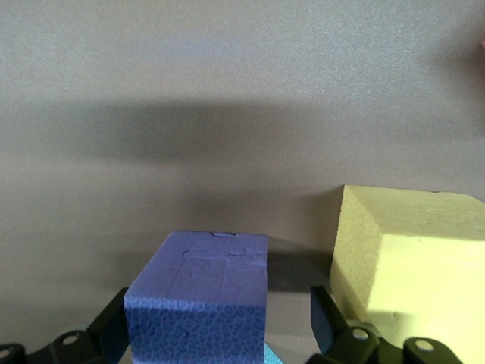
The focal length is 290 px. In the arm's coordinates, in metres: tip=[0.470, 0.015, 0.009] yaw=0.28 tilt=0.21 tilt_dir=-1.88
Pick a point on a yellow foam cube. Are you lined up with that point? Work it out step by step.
Yellow foam cube: at (408, 269)
Going straight down, the gripper lands at: (224, 290)
Offset right in the picture ≈ 0.073 m
Offset up in the picture ≈ 0.047 m
Picture right, in the arm's axes = (cos(yaw), sin(yaw)) = (cos(0.28), sin(0.28)) = (0.961, 0.276)
Picture up, in the arm's axes = (-sin(yaw), cos(yaw)) = (-0.276, 0.961)
Move = offset right · picture right + offset up · picture up = 0.073 · (0.961, 0.276) + 0.047 · (-0.276, 0.961) = (0.057, 0.065) m
Goal = tip + move = (0.470, 0.015) + (0.057, 0.065) = (0.527, 0.080) m
Distance to move = √(0.057² + 0.065²) = 0.086 m
Lined up (within 0.02 m)? 0.086 ≥ 0.02, so no
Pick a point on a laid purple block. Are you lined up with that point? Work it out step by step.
Laid purple block: at (195, 302)
Going straight down, the gripper lands at: (224, 290)
Offset right in the picture ≈ -0.002 m
Offset up in the picture ≈ 0.029 m (measured in the arm's xy plane; from this camera angle, the point appears below the landing spot)
Picture right, in the arm's axes = (cos(yaw), sin(yaw)) = (cos(0.28), sin(0.28)) = (0.961, 0.276)
Picture up, in the arm's axes = (-sin(yaw), cos(yaw)) = (-0.276, 0.961)
Move = offset right · picture right + offset up · picture up = -0.002 · (0.961, 0.276) + 0.029 · (-0.276, 0.961) = (-0.010, 0.027) m
Goal = tip + move = (0.470, 0.015) + (-0.010, 0.027) = (0.460, 0.042) m
Distance to move = √((-0.010)² + 0.027²) = 0.029 m
Lined up (within 0.02 m)? 0.029 ≥ 0.02, so no
